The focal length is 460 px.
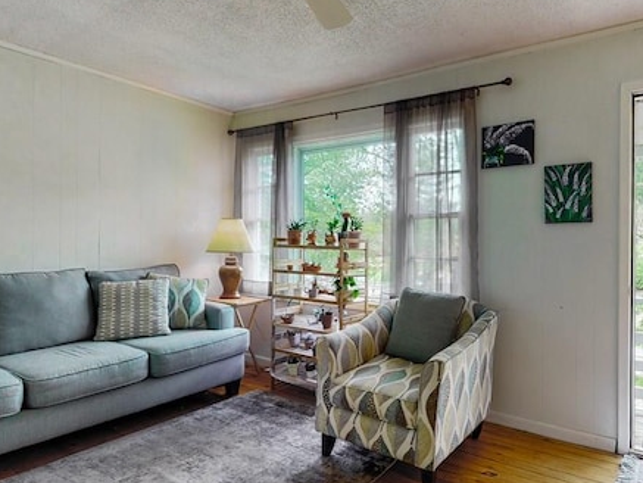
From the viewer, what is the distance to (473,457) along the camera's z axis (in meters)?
2.59

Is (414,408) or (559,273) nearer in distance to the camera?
(414,408)

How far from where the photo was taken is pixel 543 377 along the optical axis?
2889mm

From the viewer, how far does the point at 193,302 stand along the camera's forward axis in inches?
140

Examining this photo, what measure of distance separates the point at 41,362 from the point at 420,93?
2986 millimetres

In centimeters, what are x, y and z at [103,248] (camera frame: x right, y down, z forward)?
(-169, 5, 368)

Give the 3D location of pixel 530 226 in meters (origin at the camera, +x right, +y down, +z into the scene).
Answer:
(1.35, -0.10, 2.93)

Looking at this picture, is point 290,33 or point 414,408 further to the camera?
point 290,33

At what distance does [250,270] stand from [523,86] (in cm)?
288

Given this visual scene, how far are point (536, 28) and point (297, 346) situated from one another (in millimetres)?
2763

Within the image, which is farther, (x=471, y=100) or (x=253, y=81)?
(x=253, y=81)

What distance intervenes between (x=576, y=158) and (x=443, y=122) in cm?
89

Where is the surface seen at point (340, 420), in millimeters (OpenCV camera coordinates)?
(104, 951, 2476)

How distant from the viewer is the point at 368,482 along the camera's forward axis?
230 centimetres

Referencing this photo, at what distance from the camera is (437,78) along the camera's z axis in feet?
10.9

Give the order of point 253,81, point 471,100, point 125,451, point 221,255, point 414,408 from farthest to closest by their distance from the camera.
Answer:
point 221,255, point 253,81, point 471,100, point 125,451, point 414,408

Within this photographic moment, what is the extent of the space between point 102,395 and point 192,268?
1733mm

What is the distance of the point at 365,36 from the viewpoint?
111 inches

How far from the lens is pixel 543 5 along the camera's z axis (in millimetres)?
2397

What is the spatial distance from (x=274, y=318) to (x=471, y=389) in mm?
1746

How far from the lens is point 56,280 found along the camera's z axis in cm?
320

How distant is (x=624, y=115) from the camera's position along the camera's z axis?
102 inches

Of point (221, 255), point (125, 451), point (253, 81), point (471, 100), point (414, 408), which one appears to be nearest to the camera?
point (414, 408)
